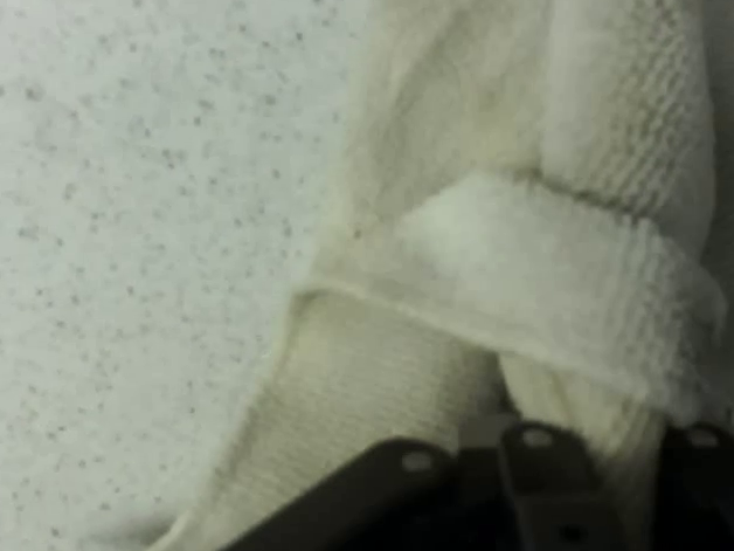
Query: Find the distance between the off-white textured fabric cloth at (590,266) and the camera.
Result: 135 mm
Query: Determine the distance from the off-white textured fabric cloth at (590,266) to point (409,178).
Result: 46 mm
Query: I need the actual distance from point (41,126) to point (493,31), not the on-screen one.
Result: 96 mm
Query: I'd like the distance from the camera to point (134,181).
Result: 184 mm
Query: I'm checking: point (409,178) further than 82 mm from the camera? Return a boolean.
Result: true
Query: Point (253,419) or point (493,31), which one's closer?
Result: point (493,31)
Query: What's the range from the camera to point (166,408)?
Result: 203 mm
Query: Camera-to-point (41,126) range?
Result: 184 mm
